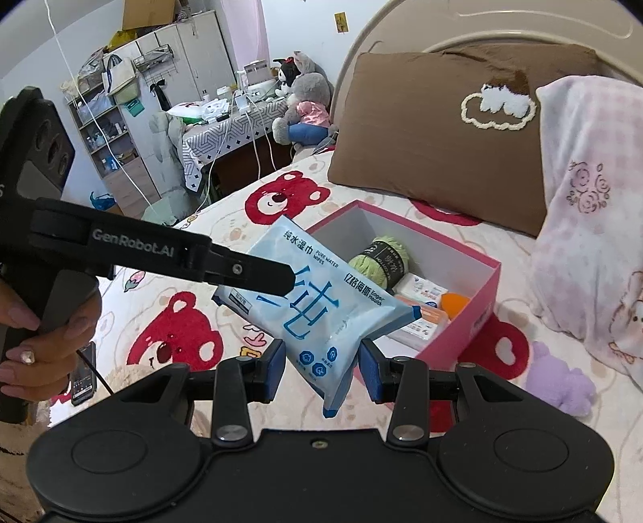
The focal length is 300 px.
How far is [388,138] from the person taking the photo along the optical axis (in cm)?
60.3

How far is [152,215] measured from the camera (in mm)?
2481

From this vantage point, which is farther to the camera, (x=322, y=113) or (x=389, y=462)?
(x=322, y=113)

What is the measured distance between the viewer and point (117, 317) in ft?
2.017

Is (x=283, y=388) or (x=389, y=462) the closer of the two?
(x=389, y=462)

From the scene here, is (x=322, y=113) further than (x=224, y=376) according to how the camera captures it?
Yes

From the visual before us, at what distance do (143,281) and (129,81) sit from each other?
240.7 cm

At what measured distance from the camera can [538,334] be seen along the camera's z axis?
0.339 m

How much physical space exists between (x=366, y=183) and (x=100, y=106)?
2842 millimetres

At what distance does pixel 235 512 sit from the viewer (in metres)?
0.037

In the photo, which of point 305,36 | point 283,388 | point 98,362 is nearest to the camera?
point 283,388

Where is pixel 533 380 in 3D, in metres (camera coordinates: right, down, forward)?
(0.262, 0.125, 0.283)

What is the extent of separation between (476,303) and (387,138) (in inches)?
17.78

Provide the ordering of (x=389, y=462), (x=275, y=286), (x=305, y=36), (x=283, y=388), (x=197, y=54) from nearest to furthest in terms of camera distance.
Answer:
(x=389, y=462) → (x=275, y=286) → (x=283, y=388) → (x=305, y=36) → (x=197, y=54)

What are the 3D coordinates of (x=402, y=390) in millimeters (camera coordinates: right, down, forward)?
(23, 31, 77)

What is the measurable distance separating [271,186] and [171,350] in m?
0.554

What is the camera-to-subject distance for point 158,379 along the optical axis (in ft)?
0.251

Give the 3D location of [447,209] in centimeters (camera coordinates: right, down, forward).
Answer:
(26.8, -14.5, 57.3)

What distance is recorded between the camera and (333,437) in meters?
0.057

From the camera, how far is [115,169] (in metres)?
2.375

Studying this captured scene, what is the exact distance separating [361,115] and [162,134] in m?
1.222

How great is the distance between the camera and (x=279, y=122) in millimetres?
1112

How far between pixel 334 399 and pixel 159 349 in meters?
0.508
